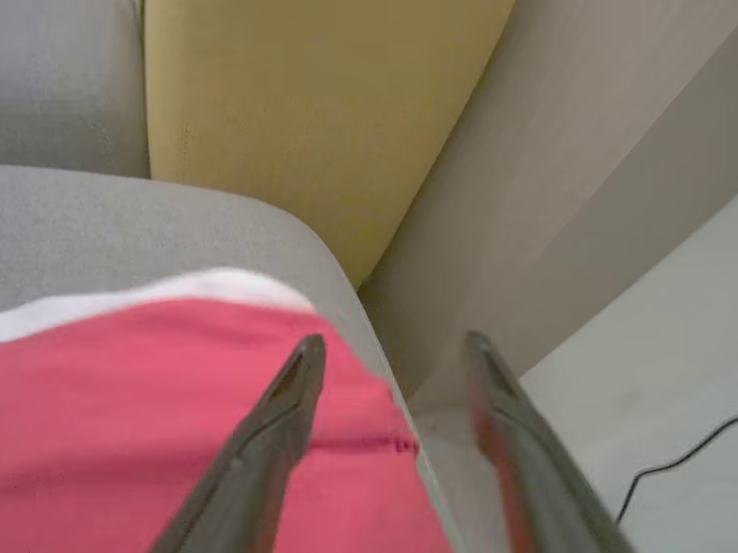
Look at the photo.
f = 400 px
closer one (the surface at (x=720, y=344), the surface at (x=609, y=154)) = surface at (x=609, y=154)
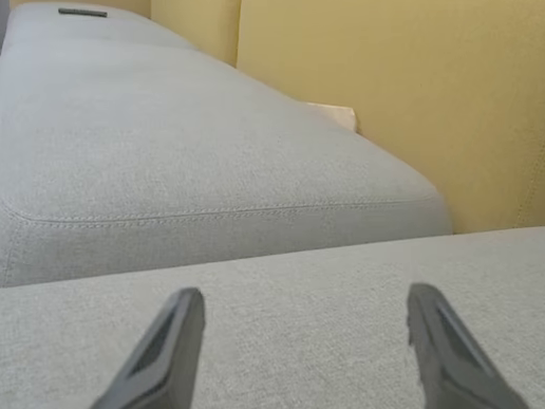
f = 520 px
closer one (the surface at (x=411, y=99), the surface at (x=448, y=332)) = surface at (x=448, y=332)
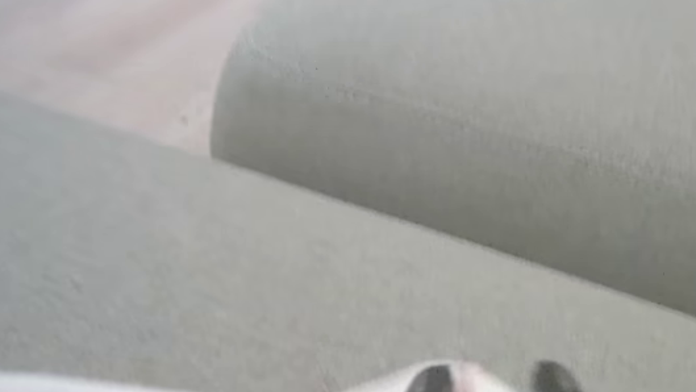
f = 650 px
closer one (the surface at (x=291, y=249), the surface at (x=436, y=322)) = surface at (x=436, y=322)
